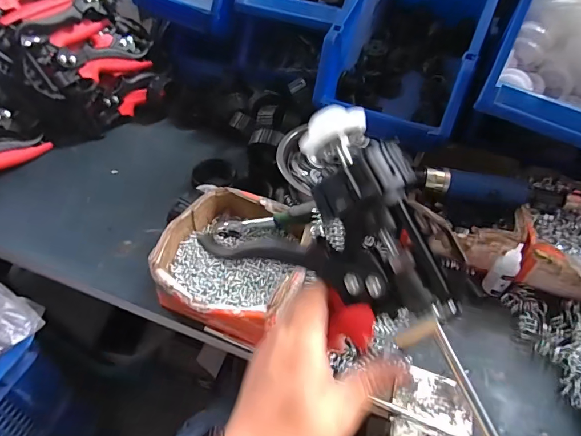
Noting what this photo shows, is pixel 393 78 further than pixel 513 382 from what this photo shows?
Yes

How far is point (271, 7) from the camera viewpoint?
0.632 meters

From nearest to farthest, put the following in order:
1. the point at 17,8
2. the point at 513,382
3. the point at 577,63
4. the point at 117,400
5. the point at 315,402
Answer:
the point at 315,402 → the point at 513,382 → the point at 577,63 → the point at 17,8 → the point at 117,400

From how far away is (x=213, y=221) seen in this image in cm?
49.6

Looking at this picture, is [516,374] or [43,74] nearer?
[516,374]

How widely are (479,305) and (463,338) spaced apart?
0.046 metres

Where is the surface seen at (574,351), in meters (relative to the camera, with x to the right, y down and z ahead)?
(0.296, 0.138, 0.418)

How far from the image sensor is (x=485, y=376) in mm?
421

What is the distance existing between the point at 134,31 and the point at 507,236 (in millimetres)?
719

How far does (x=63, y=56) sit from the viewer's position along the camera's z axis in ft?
1.942

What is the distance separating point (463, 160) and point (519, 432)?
1.044ft

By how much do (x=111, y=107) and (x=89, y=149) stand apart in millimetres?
80

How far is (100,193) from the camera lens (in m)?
0.572

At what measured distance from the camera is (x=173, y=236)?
438 mm

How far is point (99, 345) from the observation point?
73.3 centimetres

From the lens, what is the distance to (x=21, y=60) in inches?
22.18

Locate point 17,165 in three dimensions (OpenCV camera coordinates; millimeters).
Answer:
(-419, -81, 593)

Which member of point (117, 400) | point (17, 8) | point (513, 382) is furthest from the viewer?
point (117, 400)

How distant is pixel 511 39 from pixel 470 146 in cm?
14.6

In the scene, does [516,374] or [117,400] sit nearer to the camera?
[516,374]

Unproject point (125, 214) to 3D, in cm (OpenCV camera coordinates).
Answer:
(-23.4, -0.6, 55.1)

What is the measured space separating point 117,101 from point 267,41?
0.325 m

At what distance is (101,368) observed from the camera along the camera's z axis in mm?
756
